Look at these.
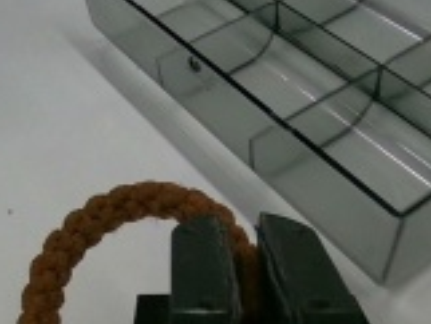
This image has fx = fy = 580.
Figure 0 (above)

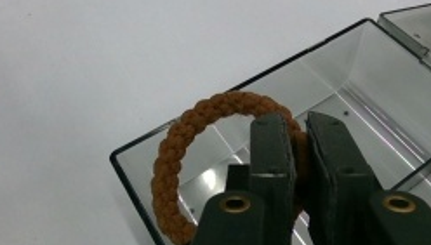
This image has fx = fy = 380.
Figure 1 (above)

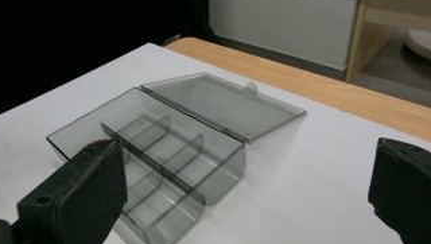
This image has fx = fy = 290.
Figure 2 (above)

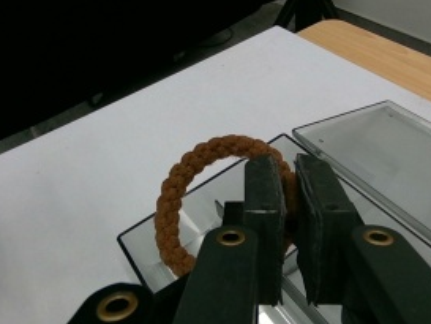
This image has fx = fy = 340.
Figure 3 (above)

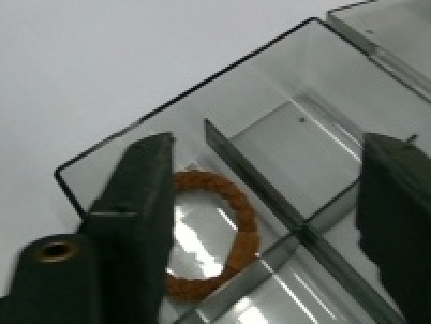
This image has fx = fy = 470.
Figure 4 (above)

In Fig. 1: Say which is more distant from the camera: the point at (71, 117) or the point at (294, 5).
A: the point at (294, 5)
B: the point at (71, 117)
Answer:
A: the point at (294, 5)
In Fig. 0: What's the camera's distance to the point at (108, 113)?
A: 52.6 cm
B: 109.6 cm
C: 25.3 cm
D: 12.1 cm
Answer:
C: 25.3 cm
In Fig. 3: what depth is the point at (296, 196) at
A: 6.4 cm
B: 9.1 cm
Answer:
B: 9.1 cm
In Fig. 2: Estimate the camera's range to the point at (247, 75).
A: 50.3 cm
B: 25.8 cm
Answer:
A: 50.3 cm
